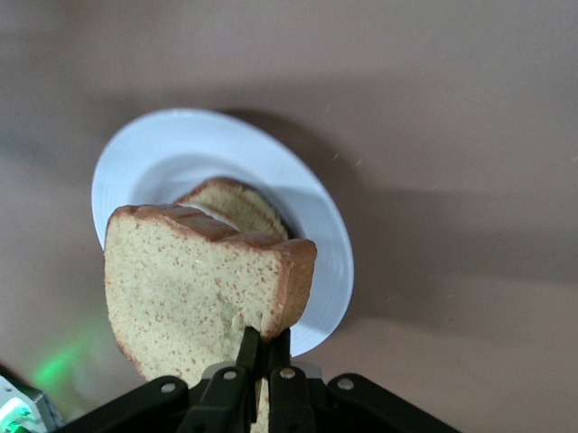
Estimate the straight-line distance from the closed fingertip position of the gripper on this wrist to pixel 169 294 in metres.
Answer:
0.056

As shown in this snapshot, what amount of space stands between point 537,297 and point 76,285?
428mm

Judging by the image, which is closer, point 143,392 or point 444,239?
point 143,392

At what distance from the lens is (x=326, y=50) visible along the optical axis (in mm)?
205

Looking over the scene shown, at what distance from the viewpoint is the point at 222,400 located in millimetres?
101

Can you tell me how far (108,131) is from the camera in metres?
0.280

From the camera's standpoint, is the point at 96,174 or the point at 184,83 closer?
the point at 184,83

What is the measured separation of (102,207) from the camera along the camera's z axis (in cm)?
27.8

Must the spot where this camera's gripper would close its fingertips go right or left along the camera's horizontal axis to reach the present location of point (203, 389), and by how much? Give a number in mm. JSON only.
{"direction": "left", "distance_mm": 18}

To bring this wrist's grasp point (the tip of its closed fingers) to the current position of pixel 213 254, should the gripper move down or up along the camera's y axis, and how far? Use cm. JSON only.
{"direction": "up", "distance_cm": 4.3}

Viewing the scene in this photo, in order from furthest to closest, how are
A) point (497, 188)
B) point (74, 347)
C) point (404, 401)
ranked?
point (74, 347) > point (497, 188) > point (404, 401)

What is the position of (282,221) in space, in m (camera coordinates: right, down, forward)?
(-0.006, 0.002, 0.231)

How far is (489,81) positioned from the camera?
0.186m

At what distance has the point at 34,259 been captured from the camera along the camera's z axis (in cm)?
38.5

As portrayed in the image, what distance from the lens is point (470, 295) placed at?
0.798 ft

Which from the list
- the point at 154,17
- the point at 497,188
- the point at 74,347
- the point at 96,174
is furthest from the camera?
the point at 74,347

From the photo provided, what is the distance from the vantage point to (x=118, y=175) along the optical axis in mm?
261

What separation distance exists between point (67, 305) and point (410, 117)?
420 millimetres

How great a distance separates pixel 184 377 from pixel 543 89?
0.237 m

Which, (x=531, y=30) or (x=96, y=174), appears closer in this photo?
(x=531, y=30)

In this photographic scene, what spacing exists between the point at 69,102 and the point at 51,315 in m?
0.284

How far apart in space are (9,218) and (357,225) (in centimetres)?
36.7

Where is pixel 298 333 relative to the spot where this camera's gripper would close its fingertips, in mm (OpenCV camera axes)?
(16, 28, 101)

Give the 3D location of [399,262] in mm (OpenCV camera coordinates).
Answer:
(78, 32, 250)

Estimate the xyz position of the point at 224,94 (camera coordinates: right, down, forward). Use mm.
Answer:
(-45, -84, 237)

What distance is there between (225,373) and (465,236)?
17.9cm

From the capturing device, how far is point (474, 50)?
0.182 m
